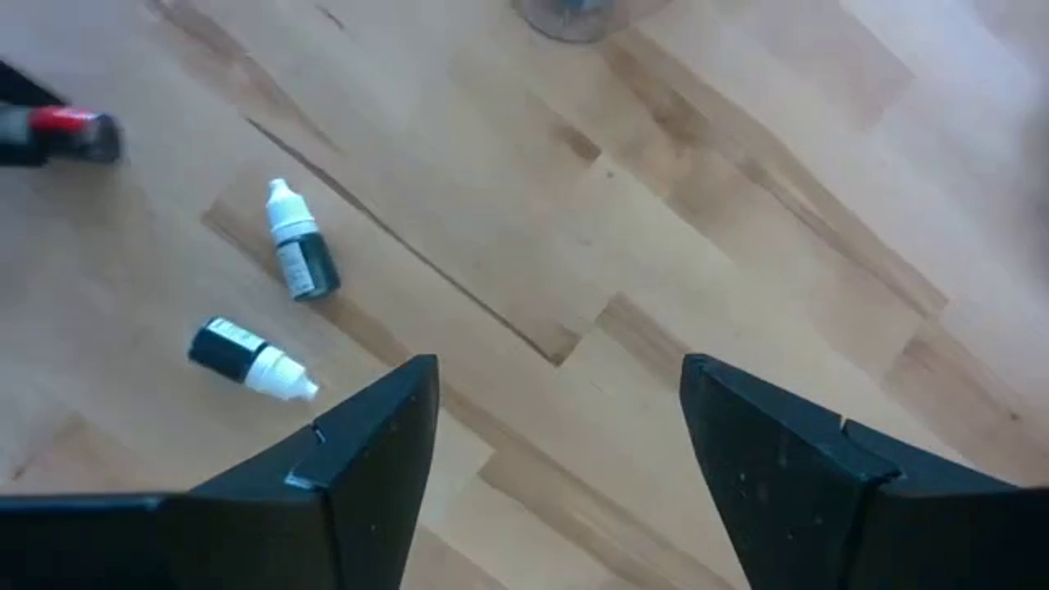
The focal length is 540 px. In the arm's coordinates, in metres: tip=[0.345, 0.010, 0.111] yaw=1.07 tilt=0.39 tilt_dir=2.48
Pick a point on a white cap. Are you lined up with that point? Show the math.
White cap: pixel (292, 222)
Going straight down, the gripper lands at: (527, 346)
Error right in the picture ≈ -0.092 m
Error up in the picture ≈ 0.050 m
Picture right, in the arm's axes = (cos(yaw), sin(yaw)) = (cos(1.07), sin(1.07)) = (0.480, 0.877)
Picture up, in the arm's axes = (-sin(yaw), cos(yaw)) = (-0.877, 0.480)
Move = error right × picture right + error up × picture up = -0.092 × (0.480, 0.877) + 0.050 × (-0.877, 0.480) = (-0.088, -0.057) m
Goal = tip + move = (0.345, 0.010) + (-0.088, -0.057) = (0.257, -0.047) m
Length of the move = √((-0.088)² + (-0.057)²) = 0.105 m
Lined up (within 0.02 m)? 0.105 ≥ 0.02, so no
